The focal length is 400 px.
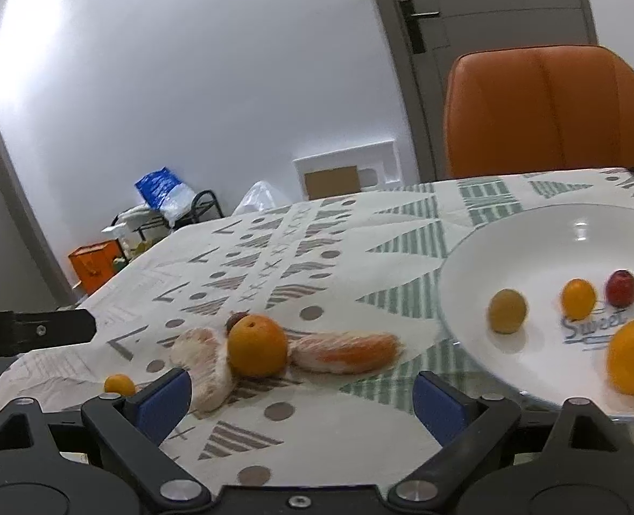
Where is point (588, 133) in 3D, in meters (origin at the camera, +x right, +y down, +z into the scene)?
(0.513, -0.239, 0.606)

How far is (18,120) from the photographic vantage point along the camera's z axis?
6.815 feet

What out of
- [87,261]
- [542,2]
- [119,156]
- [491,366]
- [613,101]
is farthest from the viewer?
[87,261]

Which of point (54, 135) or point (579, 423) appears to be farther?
point (54, 135)

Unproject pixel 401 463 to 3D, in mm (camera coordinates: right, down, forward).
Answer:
(42, 98, 172)

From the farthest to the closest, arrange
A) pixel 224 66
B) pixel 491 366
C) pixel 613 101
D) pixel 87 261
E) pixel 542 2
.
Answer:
pixel 87 261 → pixel 224 66 → pixel 542 2 → pixel 613 101 → pixel 491 366

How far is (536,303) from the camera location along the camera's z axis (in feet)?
0.779

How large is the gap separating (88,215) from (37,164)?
0.570m

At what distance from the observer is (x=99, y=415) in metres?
0.073

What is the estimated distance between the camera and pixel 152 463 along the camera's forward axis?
5.9cm

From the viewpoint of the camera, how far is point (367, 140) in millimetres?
1677

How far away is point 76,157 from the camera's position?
210.9cm

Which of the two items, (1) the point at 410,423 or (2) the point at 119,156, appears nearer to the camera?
(1) the point at 410,423

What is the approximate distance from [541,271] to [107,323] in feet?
1.347

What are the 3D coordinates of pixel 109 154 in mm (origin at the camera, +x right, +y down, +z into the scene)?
(-1185, -607, 2044)

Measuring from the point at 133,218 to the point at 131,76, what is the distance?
2.526 ft

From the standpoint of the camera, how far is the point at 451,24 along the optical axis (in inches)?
52.75

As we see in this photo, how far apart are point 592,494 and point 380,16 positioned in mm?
1705

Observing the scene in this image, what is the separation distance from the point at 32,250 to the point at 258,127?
186.0cm

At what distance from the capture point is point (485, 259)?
0.261 metres

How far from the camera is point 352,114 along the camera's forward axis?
64.65 inches

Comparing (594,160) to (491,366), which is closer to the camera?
(491,366)

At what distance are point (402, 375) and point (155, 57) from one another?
2.014 meters
